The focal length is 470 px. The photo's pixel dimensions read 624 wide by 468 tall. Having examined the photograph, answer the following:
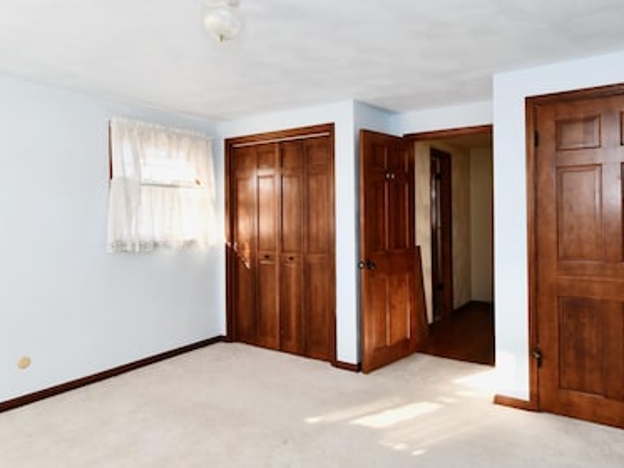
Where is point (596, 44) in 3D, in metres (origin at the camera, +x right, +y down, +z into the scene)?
(1.69, -1.13, 2.73)

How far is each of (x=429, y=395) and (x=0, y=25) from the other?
3546 millimetres

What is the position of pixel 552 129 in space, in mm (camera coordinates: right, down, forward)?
(1593, -694, 3062)

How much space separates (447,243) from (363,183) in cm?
239

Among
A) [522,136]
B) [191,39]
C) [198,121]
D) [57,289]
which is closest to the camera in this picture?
[191,39]

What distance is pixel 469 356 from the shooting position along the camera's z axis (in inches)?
176

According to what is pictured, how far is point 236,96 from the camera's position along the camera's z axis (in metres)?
3.92

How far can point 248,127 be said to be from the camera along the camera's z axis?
482 centimetres

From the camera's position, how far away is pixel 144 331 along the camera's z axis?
437cm

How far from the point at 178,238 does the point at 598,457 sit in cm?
365

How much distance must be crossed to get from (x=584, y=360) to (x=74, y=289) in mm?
3758

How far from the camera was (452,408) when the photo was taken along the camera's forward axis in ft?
10.7

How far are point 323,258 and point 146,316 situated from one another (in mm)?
1706

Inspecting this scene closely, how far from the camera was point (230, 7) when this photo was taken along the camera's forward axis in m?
2.14

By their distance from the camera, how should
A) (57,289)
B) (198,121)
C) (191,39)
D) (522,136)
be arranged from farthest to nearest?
1. (198,121)
2. (57,289)
3. (522,136)
4. (191,39)

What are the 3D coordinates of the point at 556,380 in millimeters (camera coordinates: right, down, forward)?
(1623, 968, 3109)

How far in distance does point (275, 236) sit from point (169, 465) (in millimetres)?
2466

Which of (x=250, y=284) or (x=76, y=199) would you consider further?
(x=250, y=284)

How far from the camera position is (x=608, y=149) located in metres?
2.87

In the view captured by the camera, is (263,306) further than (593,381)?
Yes

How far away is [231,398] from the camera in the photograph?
3.53 metres

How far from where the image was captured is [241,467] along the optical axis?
257cm

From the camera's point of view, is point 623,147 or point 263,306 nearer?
point 623,147
